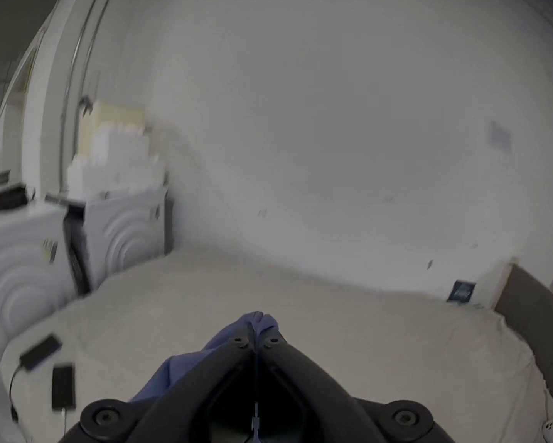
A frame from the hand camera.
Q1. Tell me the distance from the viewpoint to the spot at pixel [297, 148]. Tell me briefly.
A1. 107.9cm.

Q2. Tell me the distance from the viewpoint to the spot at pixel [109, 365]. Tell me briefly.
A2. 38.6cm.

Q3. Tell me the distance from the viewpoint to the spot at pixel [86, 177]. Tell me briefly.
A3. 68.7cm.

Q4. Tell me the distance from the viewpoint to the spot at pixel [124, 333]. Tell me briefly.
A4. 51.1cm.

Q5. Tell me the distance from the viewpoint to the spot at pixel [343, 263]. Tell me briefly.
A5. 112.9cm.

